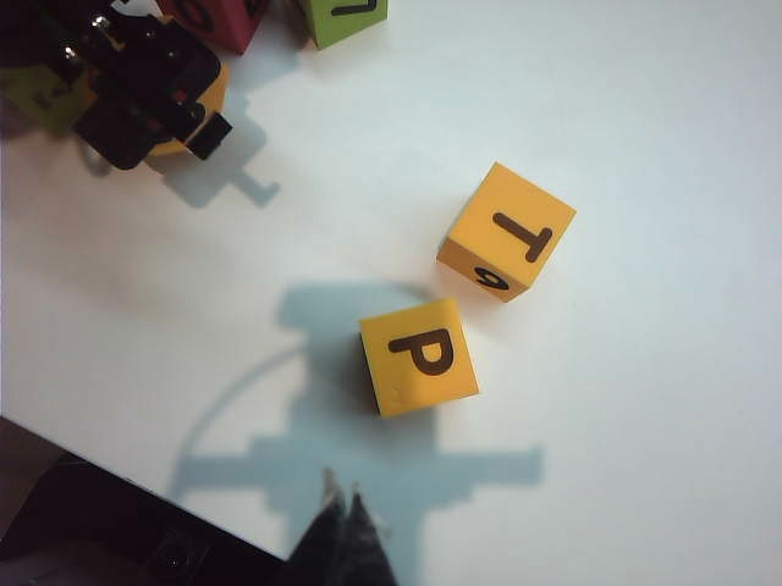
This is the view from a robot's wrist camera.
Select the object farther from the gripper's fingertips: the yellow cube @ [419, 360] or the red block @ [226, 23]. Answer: red block
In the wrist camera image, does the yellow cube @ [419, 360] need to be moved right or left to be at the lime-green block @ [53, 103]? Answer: left
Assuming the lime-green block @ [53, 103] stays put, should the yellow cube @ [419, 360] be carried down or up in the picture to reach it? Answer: up
